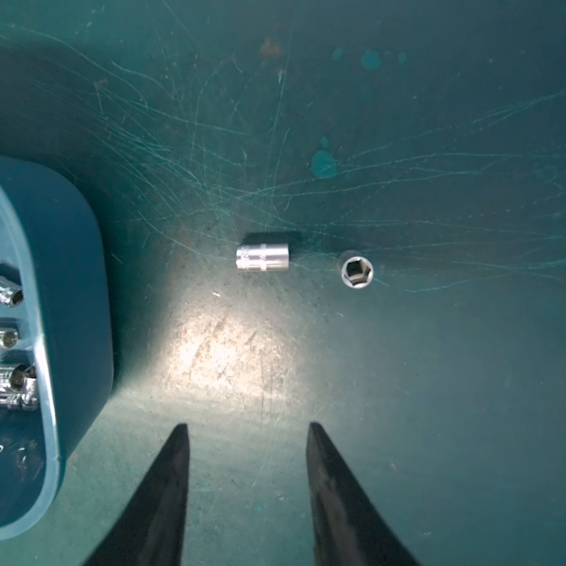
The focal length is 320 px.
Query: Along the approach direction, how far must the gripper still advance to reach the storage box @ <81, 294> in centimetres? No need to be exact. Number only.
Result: 6
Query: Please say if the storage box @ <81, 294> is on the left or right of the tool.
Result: left
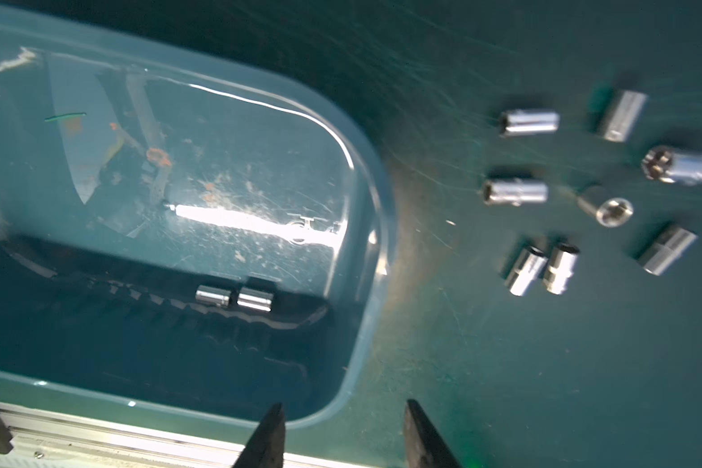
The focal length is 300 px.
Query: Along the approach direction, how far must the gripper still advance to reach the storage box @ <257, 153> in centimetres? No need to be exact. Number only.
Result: 10
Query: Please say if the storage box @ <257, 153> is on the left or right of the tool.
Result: left
